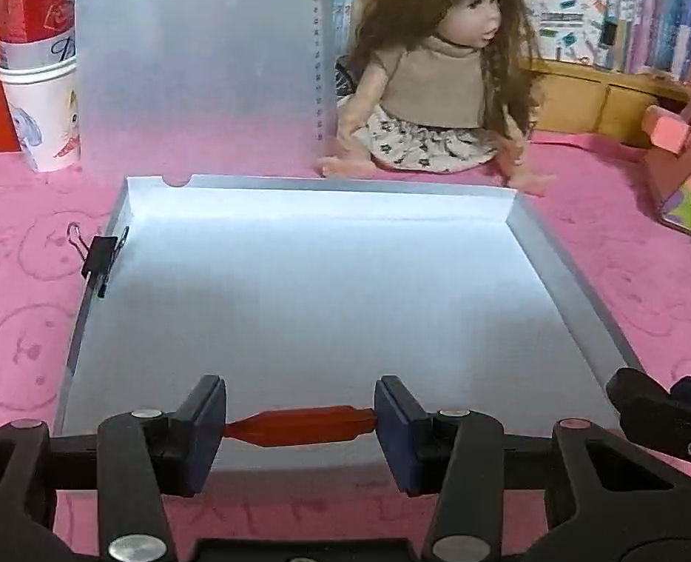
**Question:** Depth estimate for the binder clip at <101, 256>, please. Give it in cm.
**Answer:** ~29.4 cm

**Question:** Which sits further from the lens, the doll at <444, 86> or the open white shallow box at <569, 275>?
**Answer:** the doll

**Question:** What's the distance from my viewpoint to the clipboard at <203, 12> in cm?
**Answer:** ~41.5 cm

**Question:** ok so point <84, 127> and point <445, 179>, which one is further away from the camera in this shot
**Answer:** point <445, 179>

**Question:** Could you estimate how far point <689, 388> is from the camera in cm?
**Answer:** ~18.4 cm

